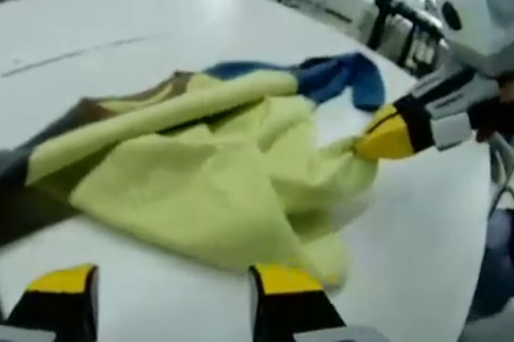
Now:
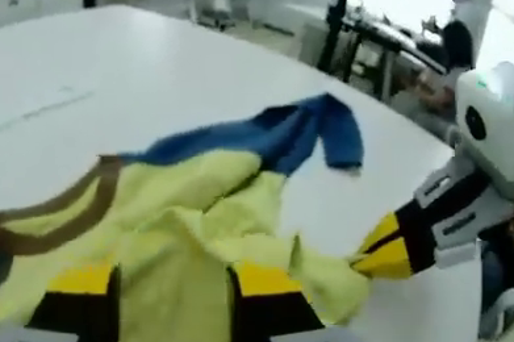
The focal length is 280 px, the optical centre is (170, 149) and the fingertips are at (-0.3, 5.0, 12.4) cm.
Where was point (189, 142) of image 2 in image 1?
[243, 67]
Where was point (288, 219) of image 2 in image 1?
[315, 135]
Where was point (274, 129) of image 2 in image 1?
[310, 69]
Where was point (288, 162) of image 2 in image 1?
[320, 94]
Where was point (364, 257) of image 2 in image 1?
[366, 136]
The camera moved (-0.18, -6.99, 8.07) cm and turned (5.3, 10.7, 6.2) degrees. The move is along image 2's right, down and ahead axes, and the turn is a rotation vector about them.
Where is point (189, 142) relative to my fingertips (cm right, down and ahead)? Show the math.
In image 1: (243, 67)
Lens distortion: too large to triangulate
Depth by eye ≈ 26.5 cm
Right of the camera = (x − centre x) × depth ÷ focal length = (189 − 170) × 26.5 ÷ 280 = 1.8 cm
Down from the camera = (y − centre y) × depth ÷ focal length = (142 − 149) × 26.5 ÷ 280 = -0.7 cm
From the fingertips = (right, down, depth) − fingertips = (1.8, -0.7, 26.5) − (-0.3, 5.0, 12.4) = (2.1, -5.7, 14.1) cm
Between the fingers? no
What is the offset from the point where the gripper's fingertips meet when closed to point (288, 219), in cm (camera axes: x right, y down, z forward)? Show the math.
In image 1: (315, 135)
Lens distortion: too large to triangulate
Depth by eye ≈ 22.5 cm
Right of the camera ≈ 10.3 cm
Down from the camera ≈ 6.1 cm
From the fingertips = (right, down, depth) − fingertips = (10.3, 6.1, 22.5) − (-0.3, 5.0, 12.4) = (10.6, 1.1, 10.1) cm
Between the fingers? no
